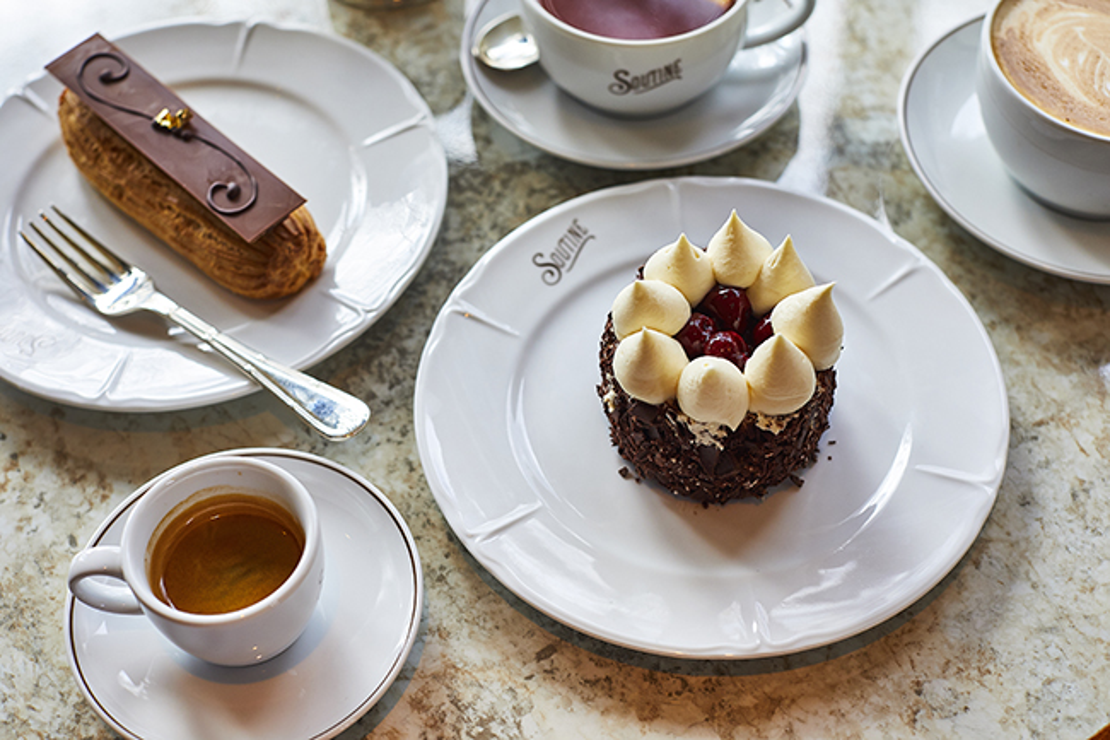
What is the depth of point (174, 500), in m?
0.662
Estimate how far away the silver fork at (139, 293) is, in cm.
76.1
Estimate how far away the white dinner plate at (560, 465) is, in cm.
72.4
